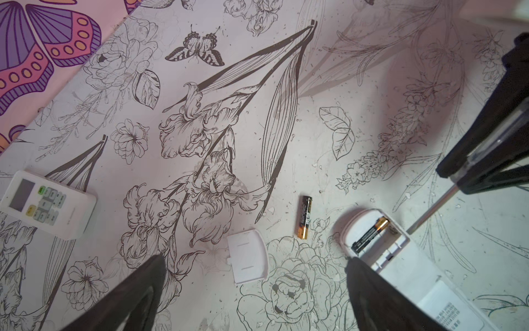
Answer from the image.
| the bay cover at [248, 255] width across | 4.5 cm |
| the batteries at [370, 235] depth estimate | 19.3 cm |
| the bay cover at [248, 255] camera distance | 20.8 cm |
